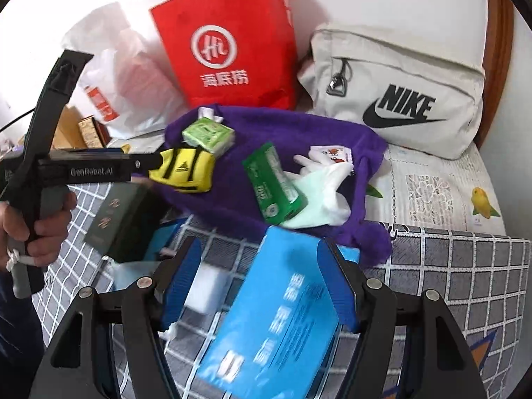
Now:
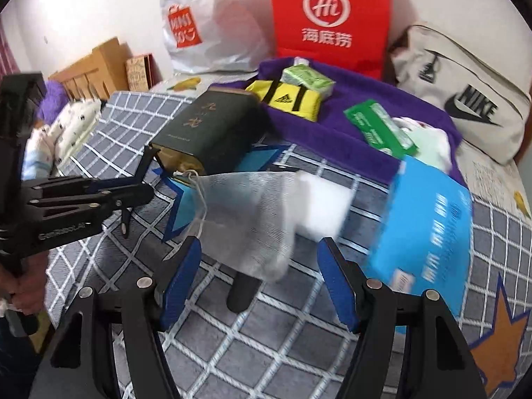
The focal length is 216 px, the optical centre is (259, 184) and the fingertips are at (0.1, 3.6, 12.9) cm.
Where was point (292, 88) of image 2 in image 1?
[189, 153]
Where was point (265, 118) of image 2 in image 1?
[161, 197]
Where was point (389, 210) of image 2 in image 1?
[236, 296]
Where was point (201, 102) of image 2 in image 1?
[109, 199]
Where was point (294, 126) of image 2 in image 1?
[184, 202]
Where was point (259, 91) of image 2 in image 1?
[164, 162]
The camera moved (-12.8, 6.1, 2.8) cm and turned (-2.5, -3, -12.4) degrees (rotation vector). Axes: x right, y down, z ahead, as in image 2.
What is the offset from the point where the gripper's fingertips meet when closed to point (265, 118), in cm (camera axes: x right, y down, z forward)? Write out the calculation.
Match in image 1: (161, 197)
Lens distortion: too large to triangulate
Depth by eye ≈ 26.1 cm
Right of the camera ≈ 0.8 cm
Down from the camera ≈ -8.3 cm
Offset = (right, down, depth) − fingertips = (0.8, -8.3, 26.1) − (0.1, 3.6, 12.9) = (0.7, -11.9, 13.2) cm
Between the fingers? no
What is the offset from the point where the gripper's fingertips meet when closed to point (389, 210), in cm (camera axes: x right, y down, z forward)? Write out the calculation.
Match in image 1: (236, 296)
Lens distortion: too large to triangulate
Depth by eye ≈ 14.5 cm
Right of the camera ≈ 10.1 cm
Down from the camera ≈ 2.0 cm
Offset = (right, down, depth) − fingertips = (10.1, 2.0, 14.5) − (0.1, 3.6, 12.9) = (10.0, -1.6, 1.6) cm
Between the fingers? no
